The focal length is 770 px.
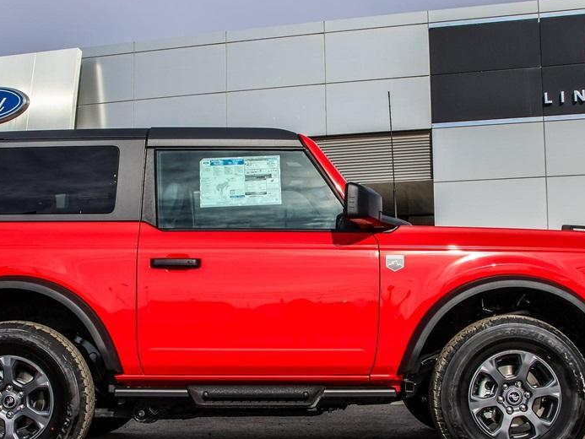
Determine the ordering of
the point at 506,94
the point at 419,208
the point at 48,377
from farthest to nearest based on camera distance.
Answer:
the point at 419,208 → the point at 506,94 → the point at 48,377

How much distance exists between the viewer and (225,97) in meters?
19.4

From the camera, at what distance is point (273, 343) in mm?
4482

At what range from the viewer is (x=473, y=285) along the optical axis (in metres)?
4.57

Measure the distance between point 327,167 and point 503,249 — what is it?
3.80 ft

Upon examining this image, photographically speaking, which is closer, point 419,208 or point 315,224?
point 315,224

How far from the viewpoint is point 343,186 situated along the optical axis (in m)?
4.76

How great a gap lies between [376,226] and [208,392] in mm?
1386

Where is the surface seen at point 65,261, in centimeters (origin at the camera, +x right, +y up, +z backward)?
(-134, -25, -452)

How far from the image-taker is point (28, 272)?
14.8 ft

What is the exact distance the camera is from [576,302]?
180 inches

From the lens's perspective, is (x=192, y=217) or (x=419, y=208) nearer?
(x=192, y=217)

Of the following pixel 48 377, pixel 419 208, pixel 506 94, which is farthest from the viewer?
pixel 419 208

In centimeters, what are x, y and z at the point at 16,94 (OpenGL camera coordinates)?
(-720, 327, -1998)

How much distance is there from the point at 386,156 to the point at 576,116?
4336 mm

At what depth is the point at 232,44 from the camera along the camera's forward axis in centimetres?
1942

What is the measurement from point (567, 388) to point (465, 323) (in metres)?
0.76

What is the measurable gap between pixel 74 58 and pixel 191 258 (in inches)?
660

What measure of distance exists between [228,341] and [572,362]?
6.42 feet

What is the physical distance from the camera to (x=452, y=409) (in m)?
4.39

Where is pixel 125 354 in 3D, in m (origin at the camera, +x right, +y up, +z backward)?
(-0.98, -0.79, -4.51)

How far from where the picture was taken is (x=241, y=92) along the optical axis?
19.3 meters

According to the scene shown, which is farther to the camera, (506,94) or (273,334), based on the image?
(506,94)
